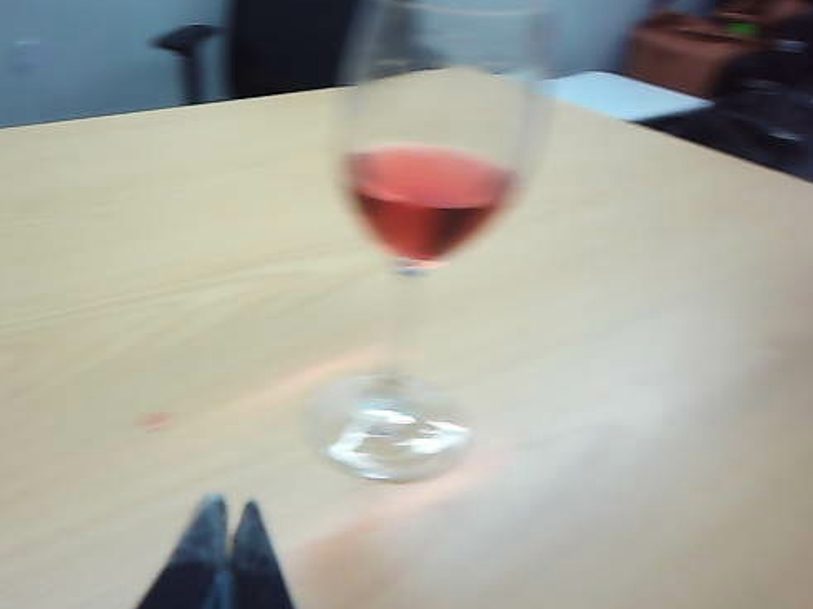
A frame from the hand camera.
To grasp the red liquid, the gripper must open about 5.2 centimeters.
